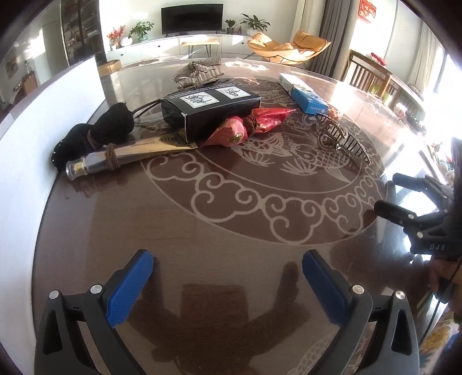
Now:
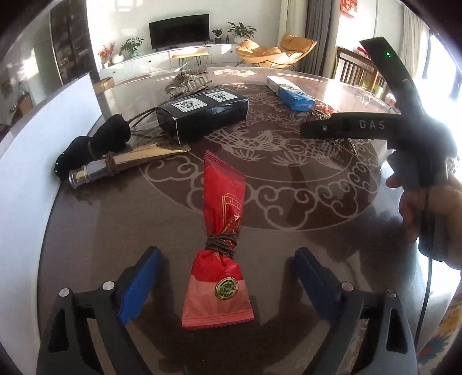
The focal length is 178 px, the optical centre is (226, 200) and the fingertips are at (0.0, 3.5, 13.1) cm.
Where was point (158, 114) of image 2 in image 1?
[164, 108]
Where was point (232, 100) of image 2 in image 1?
[245, 98]
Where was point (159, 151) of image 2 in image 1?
[163, 146]
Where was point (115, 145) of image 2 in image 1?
[116, 135]
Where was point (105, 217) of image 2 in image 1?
[103, 214]
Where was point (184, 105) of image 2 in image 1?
[193, 100]
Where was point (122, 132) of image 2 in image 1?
[125, 123]
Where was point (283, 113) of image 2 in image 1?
[295, 115]
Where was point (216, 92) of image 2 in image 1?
[227, 87]
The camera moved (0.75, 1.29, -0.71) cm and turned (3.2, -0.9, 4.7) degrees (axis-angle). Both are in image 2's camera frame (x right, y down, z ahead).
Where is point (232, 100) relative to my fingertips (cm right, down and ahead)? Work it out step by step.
Match in image 1: (245, 98)
Lens distortion: too large to triangulate
Estimated depth ≈ 19.2 cm
Right of the camera ≈ 0.8 cm
Down from the camera ≈ -12.2 cm
Offset = (right, down, depth) − fingertips = (0.8, -12.2, 19.2) − (0.0, 3.5, 13.1) = (0.8, -15.7, 6.1) cm
Between the fingers? no
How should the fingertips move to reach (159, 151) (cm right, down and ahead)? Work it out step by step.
Match in image 1: (163, 146)
Lens distortion: too large to triangulate
Estimated depth ≈ 16.9 cm
Right of the camera ≈ -6.9 cm
Down from the camera ≈ -5.0 cm
Offset = (right, down, depth) − fingertips = (-6.9, -5.0, 16.9) − (0.0, 3.5, 13.1) = (-6.9, -8.5, 3.8) cm
Between the fingers? no
